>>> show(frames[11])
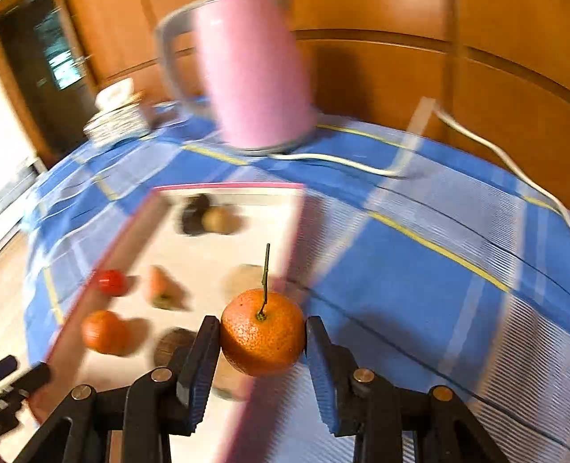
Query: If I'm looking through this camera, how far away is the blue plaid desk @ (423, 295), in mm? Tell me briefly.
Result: Depth: 197mm.
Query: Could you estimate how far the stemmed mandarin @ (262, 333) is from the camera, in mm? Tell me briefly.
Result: Roughly 103mm.
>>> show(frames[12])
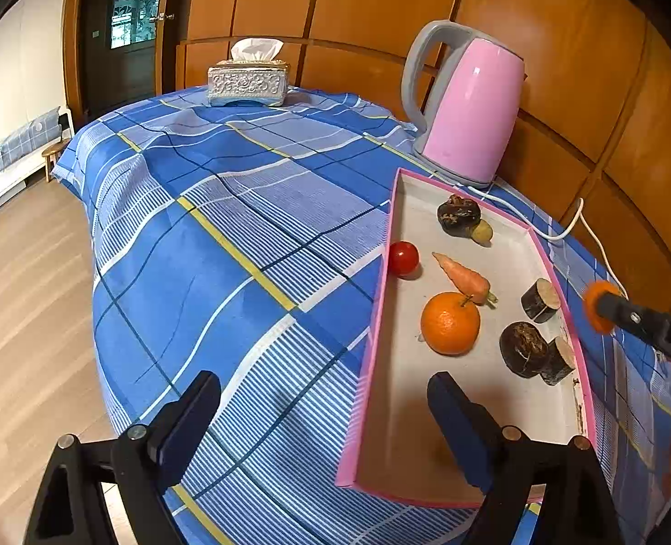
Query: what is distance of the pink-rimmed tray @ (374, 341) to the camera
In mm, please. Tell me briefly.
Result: 130mm.
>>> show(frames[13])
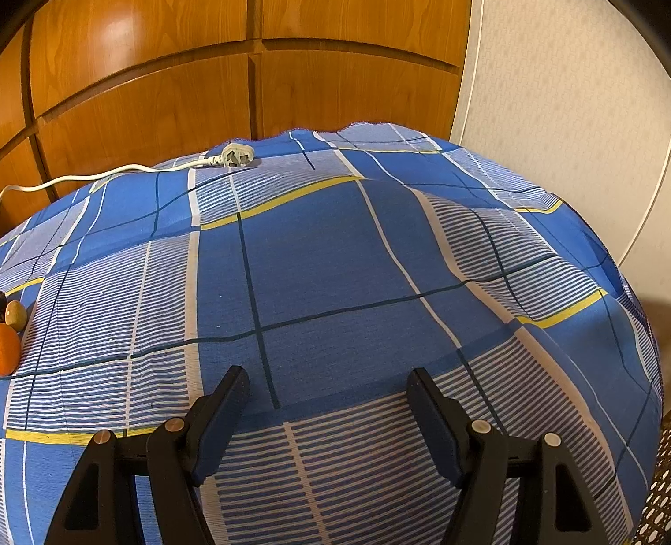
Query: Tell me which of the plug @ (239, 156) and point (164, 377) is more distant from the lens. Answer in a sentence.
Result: I'd go with the plug @ (239, 156).
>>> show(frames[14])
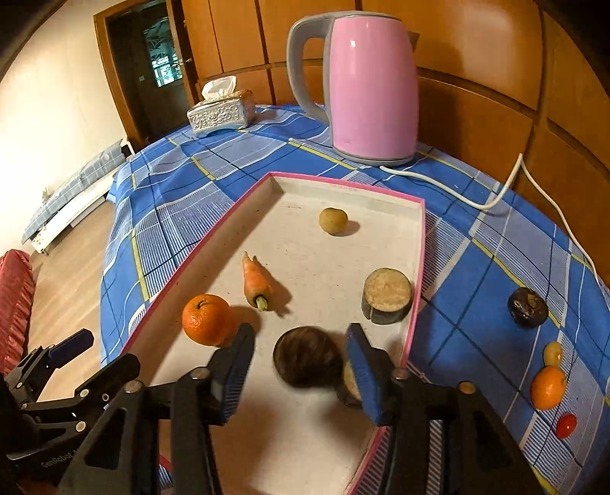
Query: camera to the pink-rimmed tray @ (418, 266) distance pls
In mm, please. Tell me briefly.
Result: 164mm, roughly.
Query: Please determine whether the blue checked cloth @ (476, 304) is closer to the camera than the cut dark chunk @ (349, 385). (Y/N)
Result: N.
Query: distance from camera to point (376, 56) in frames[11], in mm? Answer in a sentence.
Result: The camera is 344mm from point (376, 56) in frames[11].
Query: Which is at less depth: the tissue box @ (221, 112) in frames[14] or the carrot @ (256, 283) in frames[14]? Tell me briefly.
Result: The carrot, it seems.
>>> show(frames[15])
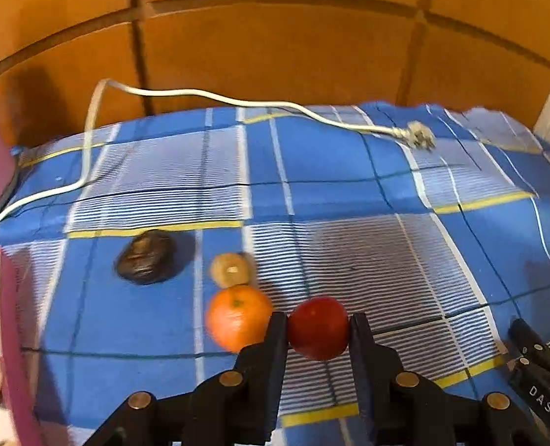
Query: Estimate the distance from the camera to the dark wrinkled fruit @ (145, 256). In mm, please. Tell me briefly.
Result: 188mm or so.
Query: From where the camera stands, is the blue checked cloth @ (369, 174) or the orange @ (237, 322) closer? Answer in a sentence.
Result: It's the orange.
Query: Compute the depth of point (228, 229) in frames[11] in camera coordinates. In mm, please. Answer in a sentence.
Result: That's 269mm.
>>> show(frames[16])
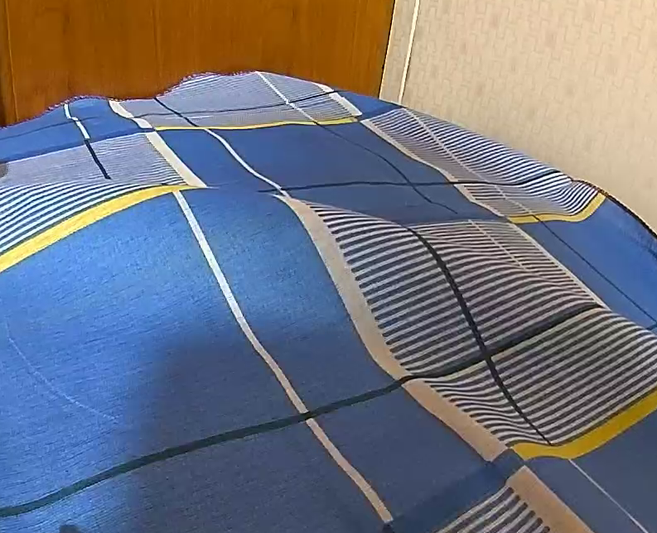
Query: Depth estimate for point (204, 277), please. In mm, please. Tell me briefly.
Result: About 175mm.
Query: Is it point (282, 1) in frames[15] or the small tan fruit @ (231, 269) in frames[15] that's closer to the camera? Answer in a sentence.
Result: The small tan fruit @ (231, 269) in frames[15] is nearer the lens.
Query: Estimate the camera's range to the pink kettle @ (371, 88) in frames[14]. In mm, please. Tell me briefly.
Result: About 224mm.
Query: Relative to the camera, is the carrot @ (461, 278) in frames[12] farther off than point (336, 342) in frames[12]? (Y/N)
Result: Y.
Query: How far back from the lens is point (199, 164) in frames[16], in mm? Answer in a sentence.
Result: It's roughly 286mm from the lens.
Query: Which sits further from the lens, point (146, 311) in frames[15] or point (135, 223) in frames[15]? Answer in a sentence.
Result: Point (135, 223) in frames[15] sits farther back.
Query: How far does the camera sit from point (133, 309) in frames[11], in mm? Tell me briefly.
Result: Estimated at 213mm.
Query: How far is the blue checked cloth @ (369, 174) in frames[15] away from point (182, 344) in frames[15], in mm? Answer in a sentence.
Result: My estimate is 226mm.
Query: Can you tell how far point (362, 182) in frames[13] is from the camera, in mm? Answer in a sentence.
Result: That's 196mm.
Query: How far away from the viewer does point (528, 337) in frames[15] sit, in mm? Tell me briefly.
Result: Depth: 143mm.
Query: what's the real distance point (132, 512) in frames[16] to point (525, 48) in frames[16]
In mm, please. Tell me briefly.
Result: Looks like 467mm.
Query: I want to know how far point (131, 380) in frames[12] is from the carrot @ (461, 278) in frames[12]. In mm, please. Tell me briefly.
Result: Close to 268mm.
